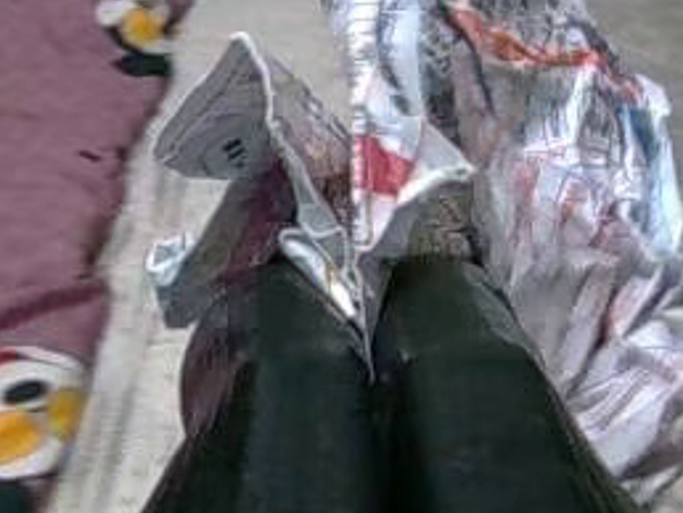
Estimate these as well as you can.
### Would pixel column 393, row 107 be farther from the viewpoint than pixel column 33, row 175? Yes or no?
no

### Depth of pixel column 27, row 453 minus depth of pixel column 636, row 186 in cm? Roughly is fine.
43 cm

### What's the z-distance of pixel column 115, row 19 from the camera in cm? Roughly is fine.
92 cm

